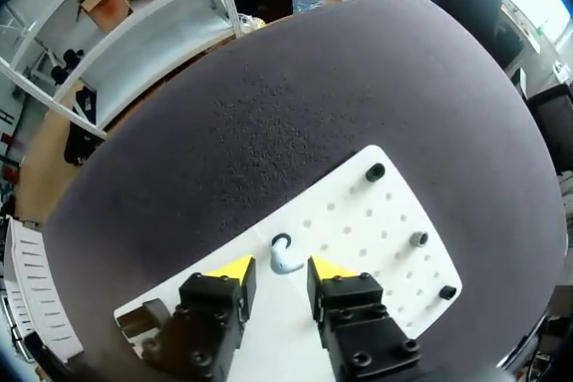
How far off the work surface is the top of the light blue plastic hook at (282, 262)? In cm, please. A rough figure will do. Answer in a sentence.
The top of the light blue plastic hook at (282, 262) is 4 cm above the work surface.
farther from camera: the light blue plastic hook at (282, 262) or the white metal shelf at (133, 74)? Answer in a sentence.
Of the two, the light blue plastic hook at (282, 262) and the white metal shelf at (133, 74), the farther is the white metal shelf.
